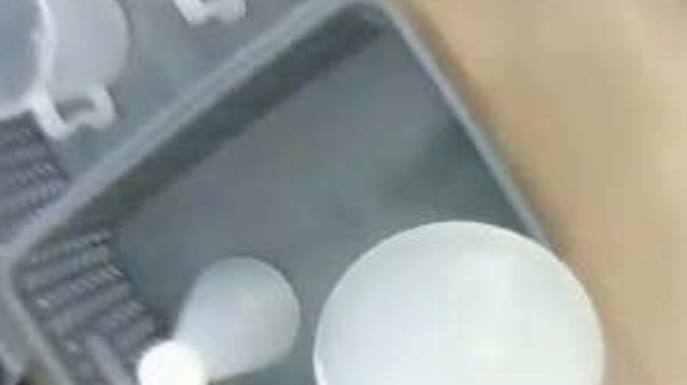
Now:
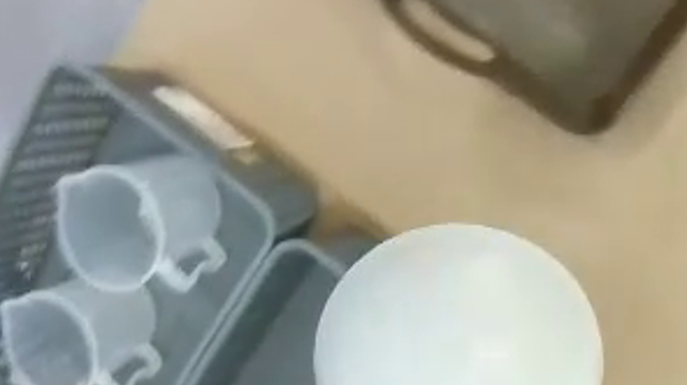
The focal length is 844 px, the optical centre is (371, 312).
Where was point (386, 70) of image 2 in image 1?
out of view
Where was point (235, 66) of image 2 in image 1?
out of view
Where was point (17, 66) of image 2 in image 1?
out of view
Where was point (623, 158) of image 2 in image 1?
out of view
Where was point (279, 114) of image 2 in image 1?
out of view
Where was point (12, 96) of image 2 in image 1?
out of view
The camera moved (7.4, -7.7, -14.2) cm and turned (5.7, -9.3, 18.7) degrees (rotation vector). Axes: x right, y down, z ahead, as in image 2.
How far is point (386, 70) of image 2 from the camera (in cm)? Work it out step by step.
In image 1: out of view, so can't triangulate
Estimated depth ≈ 64.4 cm
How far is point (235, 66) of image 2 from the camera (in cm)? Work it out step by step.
In image 1: out of view, so can't triangulate
Estimated depth ≈ 67.7 cm
